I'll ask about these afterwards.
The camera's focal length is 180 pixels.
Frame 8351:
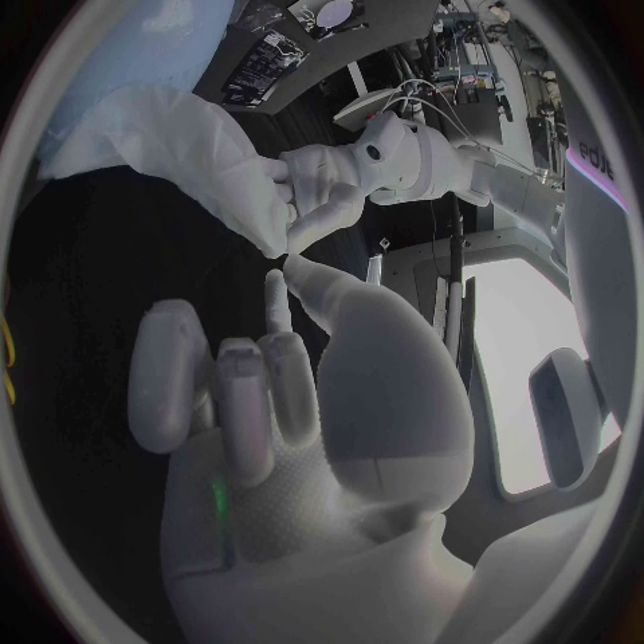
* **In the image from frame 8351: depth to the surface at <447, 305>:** 48.8 centimeters.
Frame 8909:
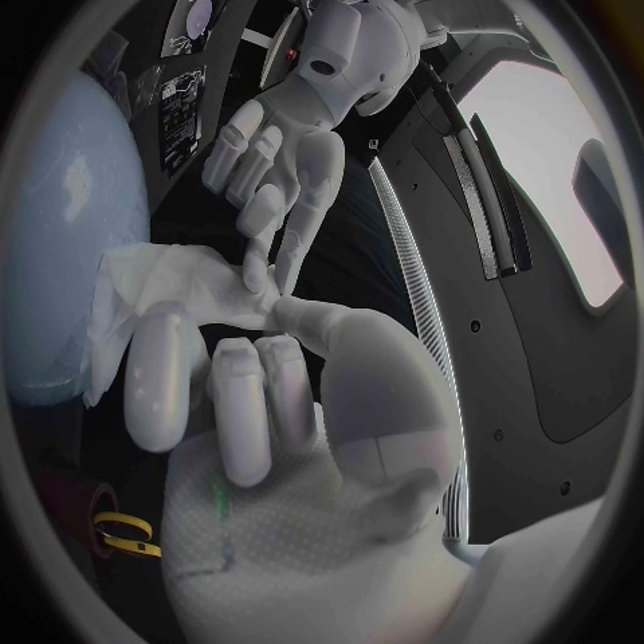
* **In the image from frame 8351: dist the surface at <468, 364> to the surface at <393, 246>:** 282.2 centimeters.
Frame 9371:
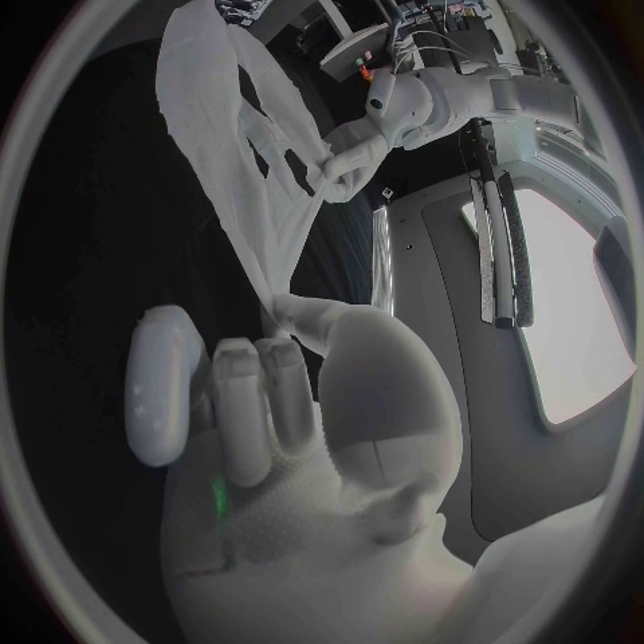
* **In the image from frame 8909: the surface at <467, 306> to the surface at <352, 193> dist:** 132.9 centimeters.
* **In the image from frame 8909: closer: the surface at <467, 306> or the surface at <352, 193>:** The surface at <467, 306>.
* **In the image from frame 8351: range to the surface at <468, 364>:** 37.4 centimeters.
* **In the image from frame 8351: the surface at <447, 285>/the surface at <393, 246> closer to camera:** The surface at <447, 285>.
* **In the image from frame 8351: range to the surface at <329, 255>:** 150.6 centimeters.
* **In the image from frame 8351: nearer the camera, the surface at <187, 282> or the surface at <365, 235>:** The surface at <187, 282>.
